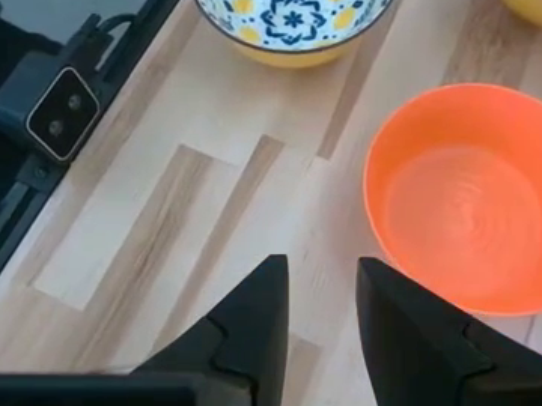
(1) In terms of distance from the camera, does the spot at (185, 187) exceed the spot at (482, 340)?
Solution: yes
(2) Measure the orange bowl at (490, 203) to the spot at (185, 187), straight line. (Unit: millimetres) Roughly is fine. Use a full sentence.
Solution: The distance from the orange bowl at (490, 203) to the spot at (185, 187) is 174mm.
(3) Where along the depth axis is the orange bowl at (490, 203), counting from the camera (millimetres)? Roughly is fine. Use a full sentence.
Solution: Relative to the camera, the orange bowl at (490, 203) sits at a depth of 271mm.
(4) The spot at (289, 202) is how far from the camera (millimetres)? Roughly is fine. Use a full sentence.
Solution: Seen from the camera, the spot at (289, 202) lies at a depth of 281mm.
(5) Estimate the distance from the camera to the spot at (366, 280). (Unit: millimetres) Roughly is fine. Use a full sentence.
Solution: The distance from the camera to the spot at (366, 280) is 94mm.
(6) Depth to the spot at (249, 257), please. (Unit: millimetres) Roughly is fine. Use a full sentence.
Solution: Relative to the camera, the spot at (249, 257) sits at a depth of 270mm.
(7) Please tell me the depth of the spot at (229, 21) as seen from the camera. (Unit: millimetres) Roughly is fine. Use a full sentence.
Solution: The spot at (229, 21) is at a depth of 300mm.
(8) Estimate how far from the lens the spot at (134, 80) is. (Unit: millimetres) Roughly is fine. Use a full sentence.
Solution: Seen from the camera, the spot at (134, 80) lies at a depth of 314mm.
